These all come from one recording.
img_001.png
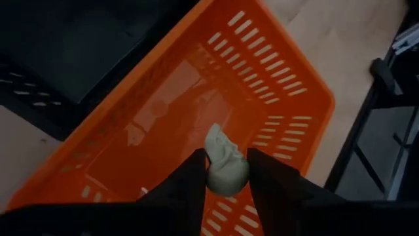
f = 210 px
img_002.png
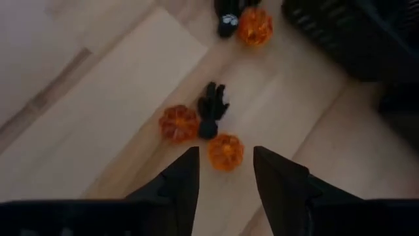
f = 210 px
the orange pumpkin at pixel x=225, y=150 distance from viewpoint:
13.1 cm
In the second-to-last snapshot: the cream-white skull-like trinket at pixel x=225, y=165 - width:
1.6 cm
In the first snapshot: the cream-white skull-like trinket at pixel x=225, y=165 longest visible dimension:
3.1 cm
